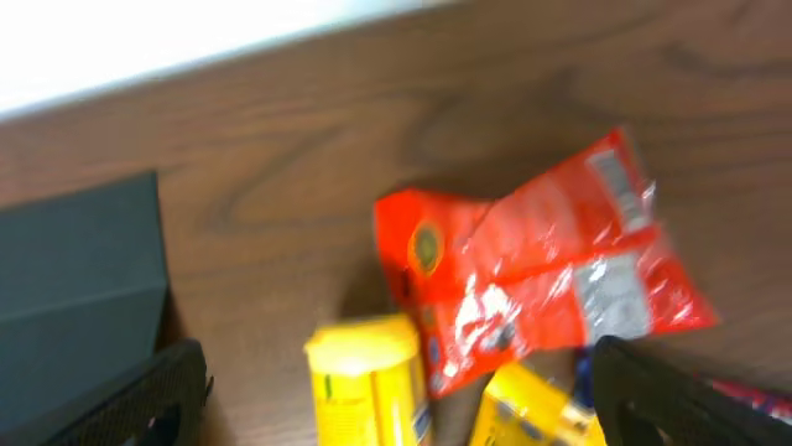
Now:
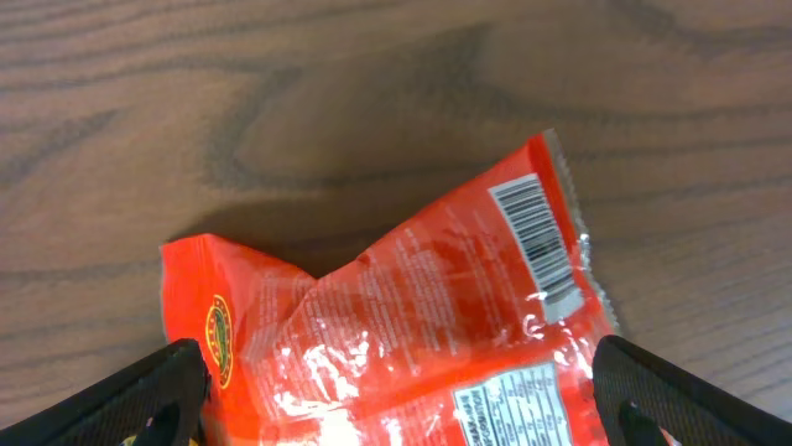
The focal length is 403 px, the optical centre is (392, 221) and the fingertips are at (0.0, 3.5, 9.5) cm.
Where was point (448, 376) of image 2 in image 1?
[569, 259]
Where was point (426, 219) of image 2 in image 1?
[551, 174]
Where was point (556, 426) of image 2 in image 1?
[634, 293]
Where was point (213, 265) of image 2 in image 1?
[415, 206]
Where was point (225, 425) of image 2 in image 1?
[433, 293]
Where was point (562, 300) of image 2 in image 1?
[635, 221]
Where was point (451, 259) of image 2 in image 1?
[568, 195]
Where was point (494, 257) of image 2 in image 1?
[593, 195]
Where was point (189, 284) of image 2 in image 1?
[396, 220]
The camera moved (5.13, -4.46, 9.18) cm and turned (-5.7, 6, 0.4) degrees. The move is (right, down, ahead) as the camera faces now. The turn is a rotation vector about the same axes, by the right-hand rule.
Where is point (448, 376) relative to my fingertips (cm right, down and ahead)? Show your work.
Same point in image 1: (569, 259)
Lens distortion: small
Corrected for the turn = (569, 259) rotated by (5.7, -6, -0.4) degrees = (520, 217)
Parallax in y = 217 - 376 = -159 px
Pixels from centre = 217 - 221 = -4 px
Depth = (focal length * move down - pixels from centre * move ahead) / parallax = (403 * (-4.46) - (-4) * 9.18) / (-159) = (-1797.38 - (-36.72)) / (-159) = -1760.66 / (-159) = 11.1 cm
Right of the camera = (x - centre x) * depth / focal length = (448 - 392) * 11.1 / 403 = 1.5 cm
Down from the camera = (y - centre y) * depth / focal length = (376 - 221) * 11.1 / 403 = 4.3 cm
From the fingertips = (right, down, depth) - fingertips = (1.5, 4.3, 11.1) - (0.0, 3.5, 9.5) = (1.5, 0.8, 1.6) cm
Between the fingers? maybe
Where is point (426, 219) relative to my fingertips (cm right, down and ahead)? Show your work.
Same point in image 1: (551, 174)
Lens distortion: small
Corrected for the turn = (551, 174) rotated by (5.7, -6, -0.4) degrees = (506, 134)
Parallax in y = 134 - 219 = -85 px
Pixels from centre = 134 - 221 = -87 px
Depth = (focal length * move down - pixels from centre * move ahead) / parallax = (403 * (-4.46) - (-87) * 9.18) / (-85) = (-1797.38 - (-798.66)) / (-85) = -998.72 / (-85) = 11.7 cm
Right of the camera = (x - centre x) * depth / focal length = (426 - 392) * 11.7 / 403 = 1.0 cm
Down from the camera = (y - centre y) * depth / focal length = (219 - 221) * 11.7 / 403 = -0.1 cm
From the fingertips = (right, down, depth) - fingertips = (1.0, -0.1, 11.7) - (0.0, 3.5, 9.5) = (1.0, -3.6, 2.2) cm
Between the fingers? no
